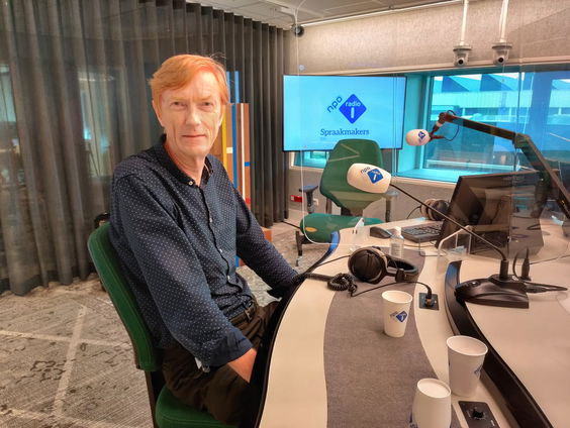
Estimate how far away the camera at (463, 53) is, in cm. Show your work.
Opposite edges: (462, 43), (462, 66)
Actual size across the line of sight ≈ 19.0 cm
Size in pixels = 66 − 43 = 23 px
Focal length ≈ 440 px
Depth = focal length × actual size / size in pixels = 440 × 19.0 / 23 = 363.5 cm
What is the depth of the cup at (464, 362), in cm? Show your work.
Opposite edges: (466, 335), (466, 397)
Actual size across the line of sight ≈ 11.7 cm
Size in pixels = 397 − 335 = 62 px
Depth = focal length × actual size / size in pixels = 440 × 11.7 / 62 = 83.0 cm
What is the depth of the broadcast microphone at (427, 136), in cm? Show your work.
Opposite edges: (407, 143), (456, 116)
Actual size across the line of sight ≈ 26.8 cm
Size in pixels = √((456 − 407)² + (143 − 116)²) = 56 px
Depth = focal length × actual size / size in pixels = 440 × 26.8 / 56 = 210.6 cm
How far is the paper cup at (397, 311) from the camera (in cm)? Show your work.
Opposite edges: (396, 289), (396, 338)
Actual size across the line of sight ≈ 11.5 cm
Size in pixels = 338 − 289 = 49 px
Depth = focal length × actual size / size in pixels = 440 × 11.5 / 49 = 103.3 cm
